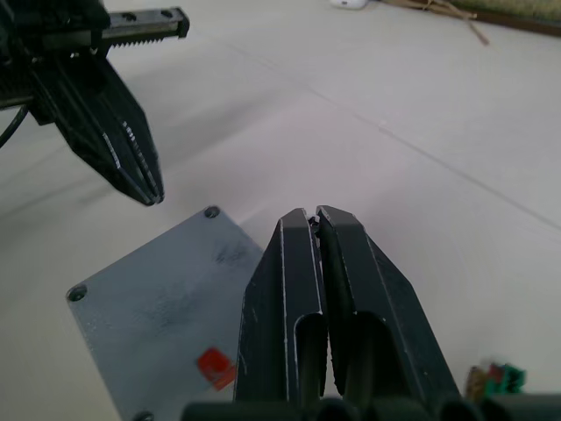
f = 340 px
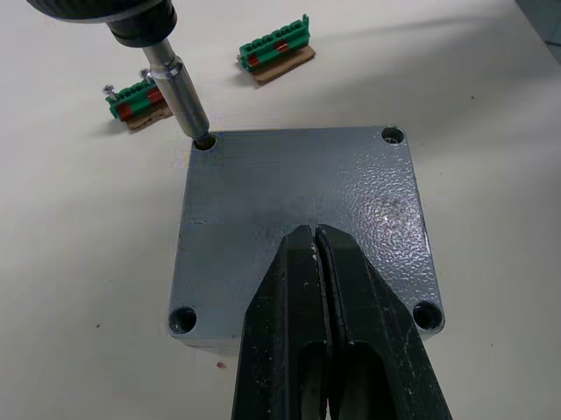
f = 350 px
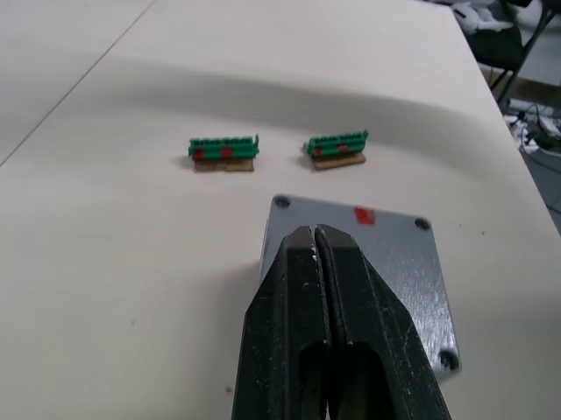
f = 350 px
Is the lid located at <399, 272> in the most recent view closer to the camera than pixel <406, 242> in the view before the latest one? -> no
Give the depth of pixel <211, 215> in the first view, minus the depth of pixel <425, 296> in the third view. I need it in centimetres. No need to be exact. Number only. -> 3
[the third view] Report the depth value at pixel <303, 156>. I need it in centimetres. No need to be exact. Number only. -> 24
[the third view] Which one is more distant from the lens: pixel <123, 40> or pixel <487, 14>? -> pixel <487, 14>
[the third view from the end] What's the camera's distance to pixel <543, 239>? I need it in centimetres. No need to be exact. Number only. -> 22
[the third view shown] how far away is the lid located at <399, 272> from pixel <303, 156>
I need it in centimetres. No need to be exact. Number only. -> 13
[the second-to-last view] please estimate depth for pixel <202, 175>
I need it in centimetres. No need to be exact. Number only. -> 11
